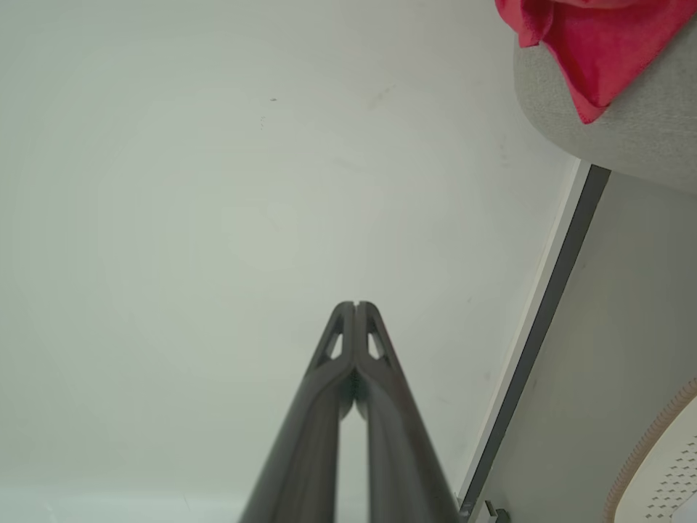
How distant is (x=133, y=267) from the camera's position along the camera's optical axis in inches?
26.24

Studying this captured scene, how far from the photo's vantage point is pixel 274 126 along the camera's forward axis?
57.8cm

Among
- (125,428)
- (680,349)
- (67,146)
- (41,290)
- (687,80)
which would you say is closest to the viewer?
(687,80)

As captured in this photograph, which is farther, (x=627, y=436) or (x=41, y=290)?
(x=41, y=290)

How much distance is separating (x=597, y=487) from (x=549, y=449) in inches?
5.23

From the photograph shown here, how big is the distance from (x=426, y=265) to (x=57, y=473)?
1.100 meters

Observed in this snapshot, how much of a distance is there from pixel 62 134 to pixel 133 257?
8.61 inches

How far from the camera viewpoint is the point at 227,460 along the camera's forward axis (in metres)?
0.889

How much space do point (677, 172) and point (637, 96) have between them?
5.5cm

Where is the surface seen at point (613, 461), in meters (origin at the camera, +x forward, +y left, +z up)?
(0.549, -0.448, -0.338)

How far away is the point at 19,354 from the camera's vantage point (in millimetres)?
728

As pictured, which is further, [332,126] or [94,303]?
[94,303]

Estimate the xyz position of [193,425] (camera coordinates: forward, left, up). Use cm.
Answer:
(83.5, 38.0, -39.7)

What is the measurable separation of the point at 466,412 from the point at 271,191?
0.692 m

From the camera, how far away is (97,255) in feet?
2.140

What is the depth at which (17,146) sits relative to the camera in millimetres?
572

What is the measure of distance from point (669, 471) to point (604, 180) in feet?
1.549

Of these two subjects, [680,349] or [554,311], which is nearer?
[680,349]

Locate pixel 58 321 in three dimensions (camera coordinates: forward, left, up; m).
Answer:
(0.702, 0.583, -0.120)

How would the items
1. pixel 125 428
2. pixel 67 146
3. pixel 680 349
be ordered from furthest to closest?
pixel 125 428 → pixel 67 146 → pixel 680 349

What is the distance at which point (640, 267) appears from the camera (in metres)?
0.547

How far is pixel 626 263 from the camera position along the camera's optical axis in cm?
57.2

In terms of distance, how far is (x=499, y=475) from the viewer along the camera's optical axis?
875 millimetres
